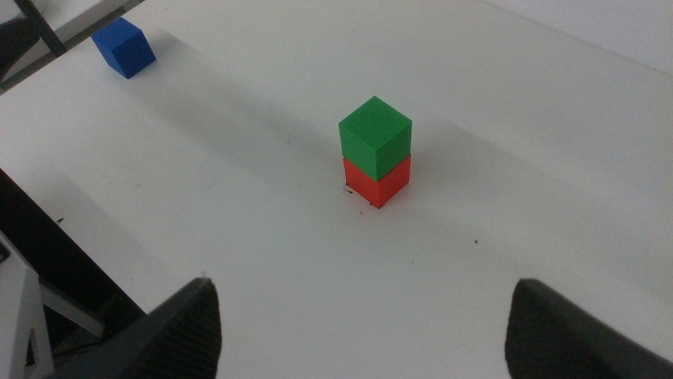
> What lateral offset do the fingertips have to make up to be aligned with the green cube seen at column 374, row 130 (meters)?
From here, 0.027 meters right.
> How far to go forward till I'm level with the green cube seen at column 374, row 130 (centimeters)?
32.6 centimeters forward.
